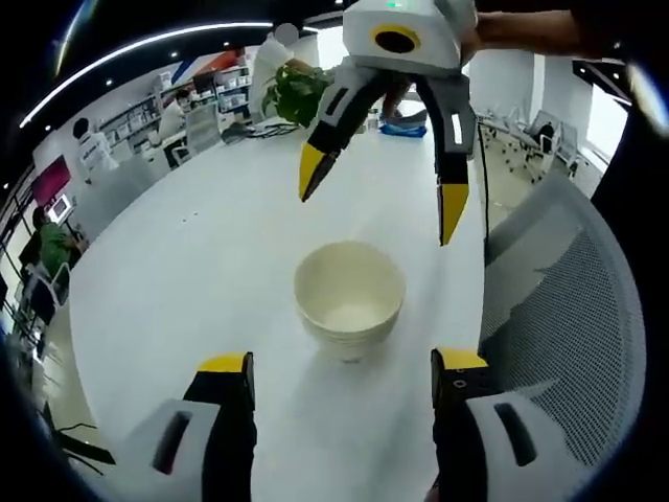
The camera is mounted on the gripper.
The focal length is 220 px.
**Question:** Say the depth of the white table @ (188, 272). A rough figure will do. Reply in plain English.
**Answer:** In this image, the depth of the white table @ (188, 272) is roughly 323 mm.

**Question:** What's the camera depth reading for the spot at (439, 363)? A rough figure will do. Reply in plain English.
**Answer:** From the lens, the spot at (439, 363) is about 88 mm away.

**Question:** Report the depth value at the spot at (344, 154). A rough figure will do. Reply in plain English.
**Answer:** The distance from the camera to the spot at (344, 154) is 607 mm.

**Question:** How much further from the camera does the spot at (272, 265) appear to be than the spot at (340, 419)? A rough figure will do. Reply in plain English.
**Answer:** How much farther the spot at (272, 265) is than the spot at (340, 419) from the camera: 150 mm.

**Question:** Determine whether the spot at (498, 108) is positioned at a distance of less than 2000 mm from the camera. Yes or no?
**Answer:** no

